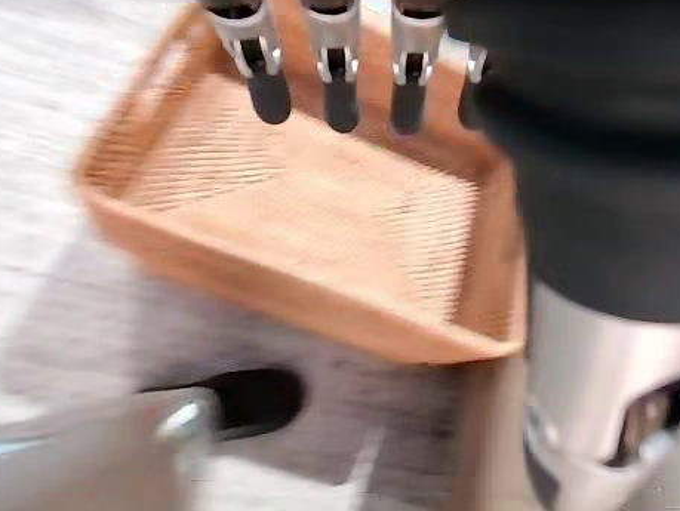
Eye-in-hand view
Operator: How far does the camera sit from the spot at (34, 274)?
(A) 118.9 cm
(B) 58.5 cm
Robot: (B) 58.5 cm
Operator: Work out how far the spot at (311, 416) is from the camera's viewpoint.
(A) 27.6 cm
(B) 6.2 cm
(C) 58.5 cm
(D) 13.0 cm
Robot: (C) 58.5 cm
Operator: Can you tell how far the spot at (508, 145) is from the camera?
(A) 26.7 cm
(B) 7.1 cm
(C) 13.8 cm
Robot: (B) 7.1 cm
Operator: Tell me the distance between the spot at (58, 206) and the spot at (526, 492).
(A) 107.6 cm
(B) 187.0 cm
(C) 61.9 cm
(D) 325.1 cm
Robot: (C) 61.9 cm
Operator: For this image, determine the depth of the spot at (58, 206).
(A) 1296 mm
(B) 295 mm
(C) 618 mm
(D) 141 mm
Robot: (C) 618 mm
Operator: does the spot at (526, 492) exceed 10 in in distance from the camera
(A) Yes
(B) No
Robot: (A) Yes
